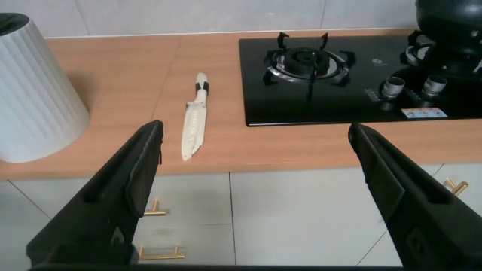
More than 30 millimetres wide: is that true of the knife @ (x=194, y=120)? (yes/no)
Yes.

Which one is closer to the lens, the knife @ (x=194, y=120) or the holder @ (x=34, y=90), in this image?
The holder.

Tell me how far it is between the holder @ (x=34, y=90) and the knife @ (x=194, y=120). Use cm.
Approx. 24.7 centimetres.

